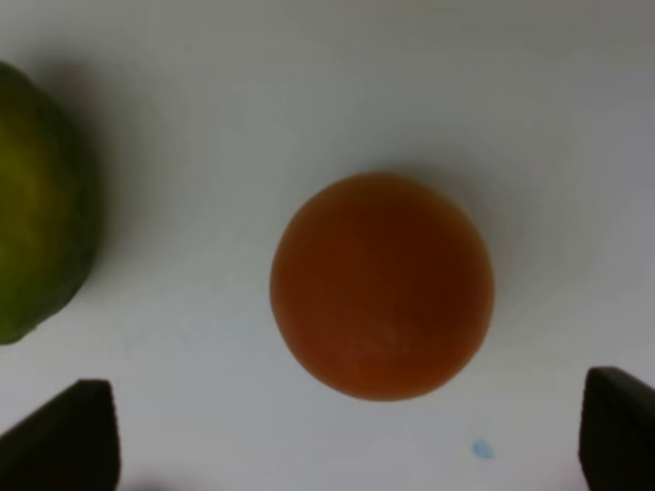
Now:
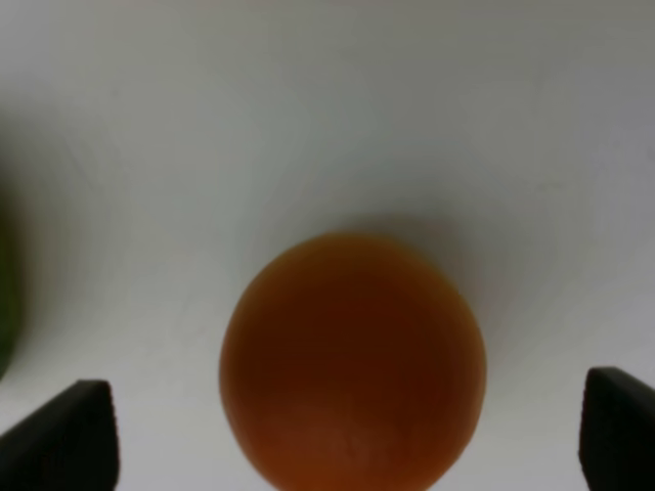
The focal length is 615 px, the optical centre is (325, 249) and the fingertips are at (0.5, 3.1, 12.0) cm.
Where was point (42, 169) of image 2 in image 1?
[122, 110]
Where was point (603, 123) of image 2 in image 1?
[600, 98]
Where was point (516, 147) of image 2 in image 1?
[523, 113]
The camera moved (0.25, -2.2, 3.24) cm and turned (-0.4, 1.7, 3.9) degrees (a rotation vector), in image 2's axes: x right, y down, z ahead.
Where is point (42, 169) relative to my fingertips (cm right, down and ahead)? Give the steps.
Same point in image 1: (122, 110)
Lens distortion: small
Corrected for the turn = (122, 110) rotated by (0.4, -1.7, -3.9) degrees = (92, 119)
Shift in x = 92 - 42 = 50 px
Pixels from centre = 92 - 325 = -233 px
Depth = (focal length * move right - pixels from centre * move ahead) / shift = (615 * 0.25 - (-233) * 3.24) / 50 = (153.75 - (-754.92)) / 50 = 908.67 / 50 = 18.2 cm
Right of the camera = (x - centre x) * depth / focal length = (42 - 325) * 18.2 / 615 = -8.4 cm
Down from the camera = (y - centre y) * depth / focal length = (169 - 249) * 18.2 / 615 = -2.4 cm
Offset = (right, down, depth) - fingertips = (-8.4, -2.4, 18.2) - (0.5, 3.1, 12.0) = (-8.9, -5.5, 6.2) cm
Would closing now pinch that exact spot? no
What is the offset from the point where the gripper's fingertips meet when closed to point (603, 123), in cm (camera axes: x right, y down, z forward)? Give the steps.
Same point in image 1: (600, 98)
Lens distortion: small
Corrected for the turn = (600, 98) rotated by (0.4, -1.7, -3.9) degrees = (568, 78)
Shift in y = 78 - 123 = -45 px
Pixels from centre = 78 - 249 = -171 px
Depth = (focal length * move down - pixels from centre * move ahead) / shift = (615 * (-2.2) - (-171) * 3.24) / (-45) = (-1353 - (-554.04)) / (-45) = -798.96 / (-45) = 17.8 cm
Right of the camera = (x - centre x) * depth / focal length = (603 - 325) * 17.8 / 615 = 8.0 cm
Down from the camera = (y - centre y) * depth / focal length = (123 - 249) * 17.8 / 615 = -3.6 cm
Offset = (right, down, depth) - fingertips = (8.0, -3.6, 17.8) - (0.5, 3.1, 12.0) = (7.5, -6.7, 5.8) cm
Would closing now pinch that exact spot? no
